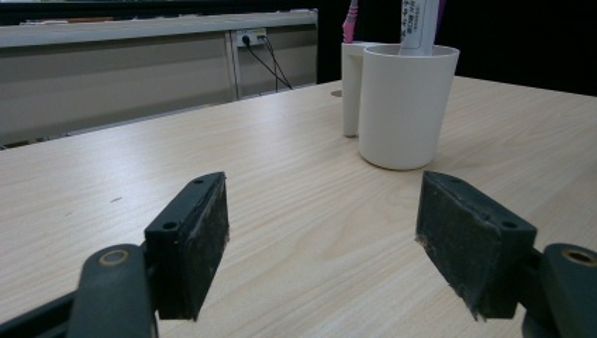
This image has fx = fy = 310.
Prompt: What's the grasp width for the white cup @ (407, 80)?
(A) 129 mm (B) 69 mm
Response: (B) 69 mm

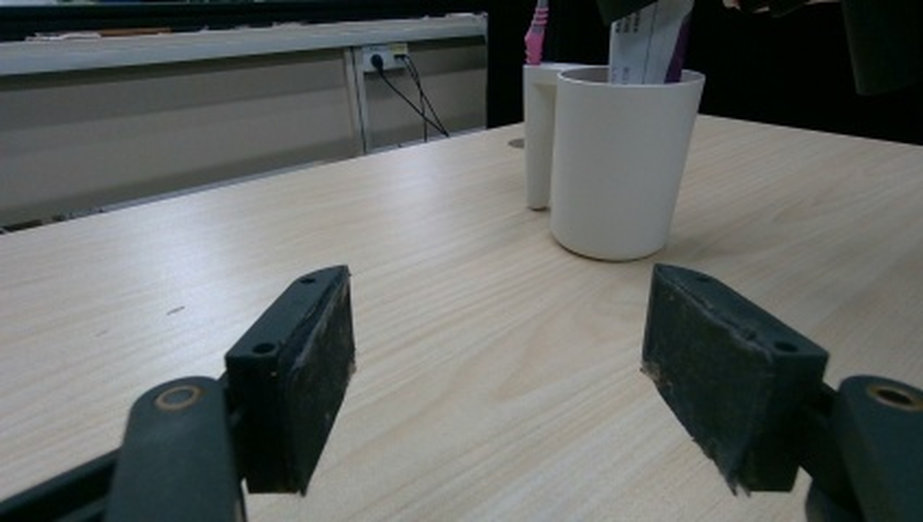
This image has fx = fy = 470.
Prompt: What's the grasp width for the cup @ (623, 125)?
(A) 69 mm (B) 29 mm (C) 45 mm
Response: (A) 69 mm

